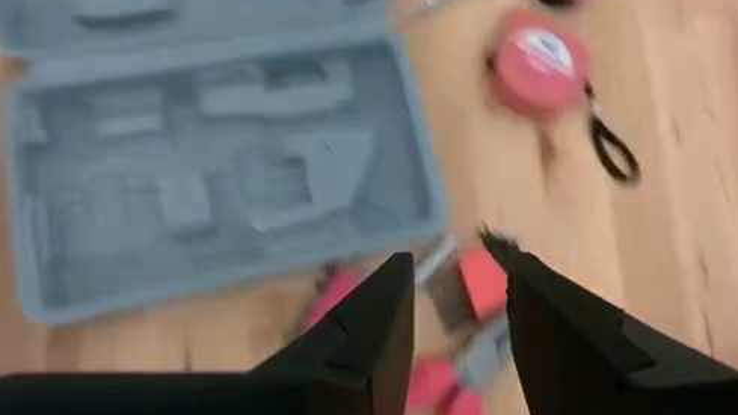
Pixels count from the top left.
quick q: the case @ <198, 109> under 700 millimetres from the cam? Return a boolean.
True
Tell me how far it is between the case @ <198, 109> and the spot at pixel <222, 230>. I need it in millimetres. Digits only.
66
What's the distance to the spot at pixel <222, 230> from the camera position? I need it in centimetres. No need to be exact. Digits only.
25
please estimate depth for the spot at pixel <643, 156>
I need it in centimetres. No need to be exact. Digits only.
30
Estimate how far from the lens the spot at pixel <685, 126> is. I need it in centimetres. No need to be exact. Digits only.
31
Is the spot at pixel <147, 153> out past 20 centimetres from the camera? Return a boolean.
True
